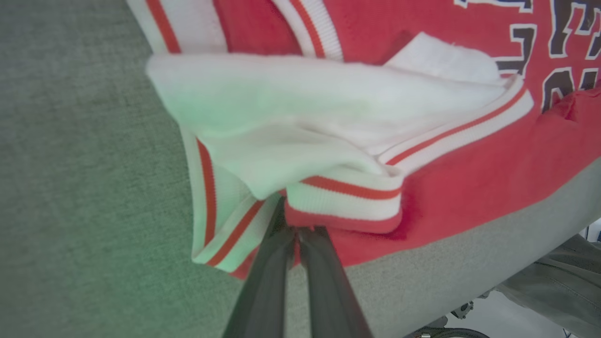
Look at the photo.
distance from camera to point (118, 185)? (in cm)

7.6 cm.

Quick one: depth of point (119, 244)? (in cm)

8.1 cm.

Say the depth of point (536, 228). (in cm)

18.6 cm.

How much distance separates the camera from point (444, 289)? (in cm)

17.4 cm.

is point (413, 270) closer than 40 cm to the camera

Yes.

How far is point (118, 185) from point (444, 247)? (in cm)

18.3 cm.

